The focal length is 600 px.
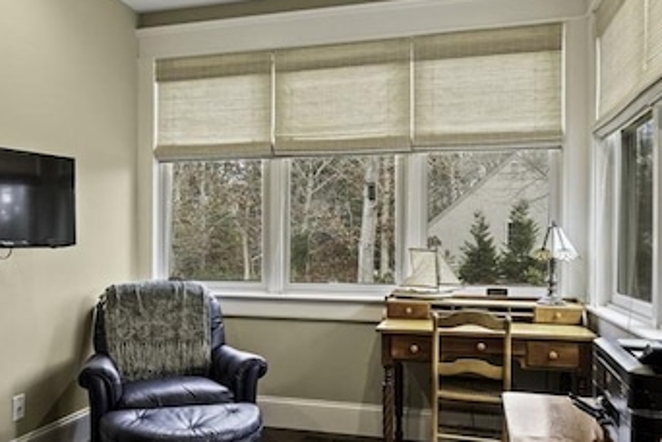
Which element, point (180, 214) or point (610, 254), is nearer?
point (610, 254)

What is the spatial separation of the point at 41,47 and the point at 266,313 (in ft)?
6.62

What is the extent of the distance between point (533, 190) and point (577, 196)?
0.83 feet

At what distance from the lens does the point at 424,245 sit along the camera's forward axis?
12.4 feet

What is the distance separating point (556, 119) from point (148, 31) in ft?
8.86

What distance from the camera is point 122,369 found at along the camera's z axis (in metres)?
3.24

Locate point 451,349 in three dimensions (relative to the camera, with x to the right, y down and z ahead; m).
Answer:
(0.63, 0.67, 3.14)

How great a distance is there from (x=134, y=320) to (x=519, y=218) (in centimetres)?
234

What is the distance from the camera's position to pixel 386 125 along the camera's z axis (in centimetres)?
377

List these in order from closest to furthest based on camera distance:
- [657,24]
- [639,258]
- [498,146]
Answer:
1. [657,24]
2. [639,258]
3. [498,146]

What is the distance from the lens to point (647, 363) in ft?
4.58

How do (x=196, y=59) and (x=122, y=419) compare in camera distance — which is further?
(x=196, y=59)

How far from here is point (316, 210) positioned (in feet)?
13.0

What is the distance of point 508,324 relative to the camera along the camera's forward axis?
2.98 m

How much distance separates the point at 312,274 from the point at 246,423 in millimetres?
1479

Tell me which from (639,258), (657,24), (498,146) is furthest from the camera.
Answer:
(498,146)

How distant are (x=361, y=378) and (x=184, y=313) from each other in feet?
3.83

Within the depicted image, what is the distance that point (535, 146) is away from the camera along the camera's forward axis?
3.60 m

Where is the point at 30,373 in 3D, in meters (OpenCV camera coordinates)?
(-1.60, 0.81, 3.09)

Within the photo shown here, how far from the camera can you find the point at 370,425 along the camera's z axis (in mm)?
3697

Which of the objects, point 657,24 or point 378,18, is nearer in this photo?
point 657,24

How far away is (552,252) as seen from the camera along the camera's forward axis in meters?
3.36

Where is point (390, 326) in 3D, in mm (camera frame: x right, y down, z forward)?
(311, 568, 3215)
